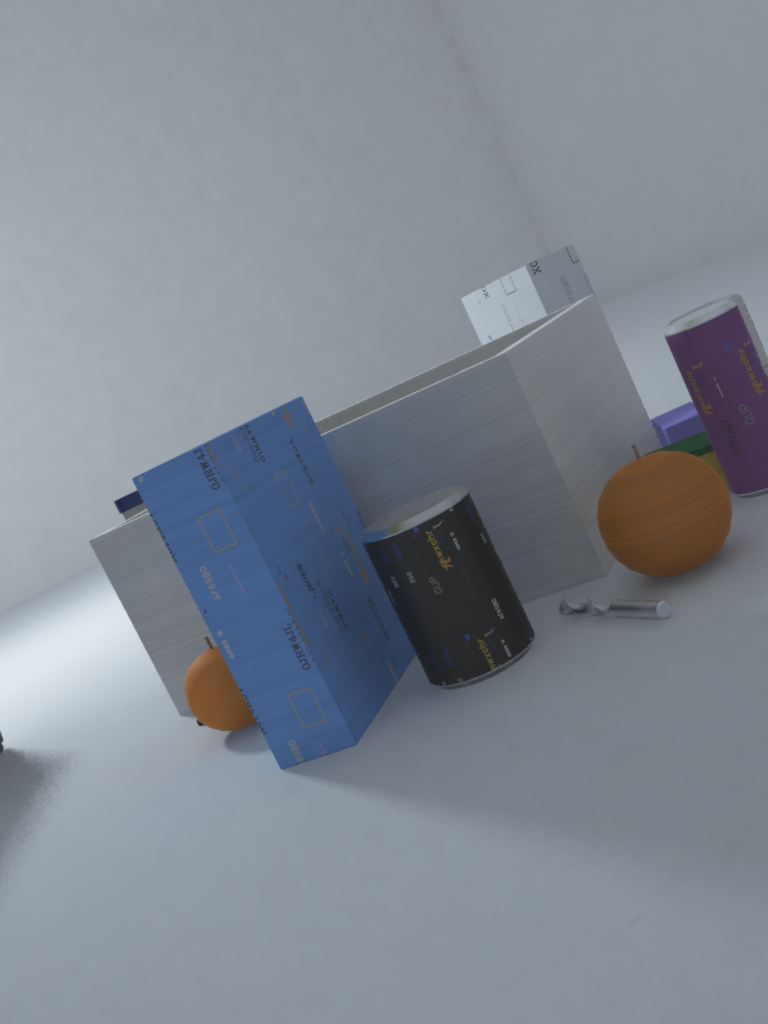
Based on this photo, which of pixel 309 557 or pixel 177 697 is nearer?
pixel 309 557

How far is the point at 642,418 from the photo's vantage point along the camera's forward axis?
0.992m

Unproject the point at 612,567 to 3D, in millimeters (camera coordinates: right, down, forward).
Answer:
(161, 39, 768)

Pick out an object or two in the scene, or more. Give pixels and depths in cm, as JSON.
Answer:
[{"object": "can", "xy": [449, 588], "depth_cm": 65.2}]

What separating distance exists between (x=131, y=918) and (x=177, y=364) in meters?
3.158

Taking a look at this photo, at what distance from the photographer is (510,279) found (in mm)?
1101

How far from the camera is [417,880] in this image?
46.0 cm

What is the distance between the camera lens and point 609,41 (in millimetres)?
3653

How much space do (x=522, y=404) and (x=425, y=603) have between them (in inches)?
6.57

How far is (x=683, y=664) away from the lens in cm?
54.9

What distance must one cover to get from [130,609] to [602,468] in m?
0.409

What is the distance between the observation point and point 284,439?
2.375 feet

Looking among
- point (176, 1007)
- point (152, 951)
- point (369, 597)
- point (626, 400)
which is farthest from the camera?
point (626, 400)

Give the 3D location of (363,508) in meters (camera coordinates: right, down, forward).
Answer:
(-0.015, -0.003, 0.808)

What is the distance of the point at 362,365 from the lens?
3911mm

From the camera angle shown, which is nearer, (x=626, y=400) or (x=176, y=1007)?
(x=176, y=1007)

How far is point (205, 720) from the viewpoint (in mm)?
792

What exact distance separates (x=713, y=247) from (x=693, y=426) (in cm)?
293.6
